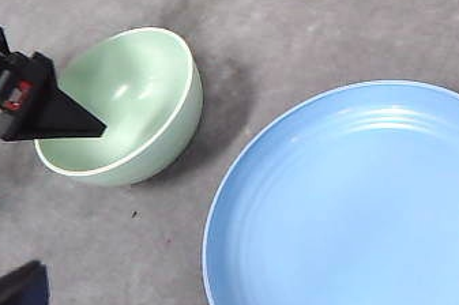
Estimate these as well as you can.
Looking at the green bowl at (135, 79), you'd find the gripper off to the right in this shot.
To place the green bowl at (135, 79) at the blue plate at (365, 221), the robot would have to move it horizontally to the right in the image.
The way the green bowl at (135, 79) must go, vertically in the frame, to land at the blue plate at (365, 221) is down.
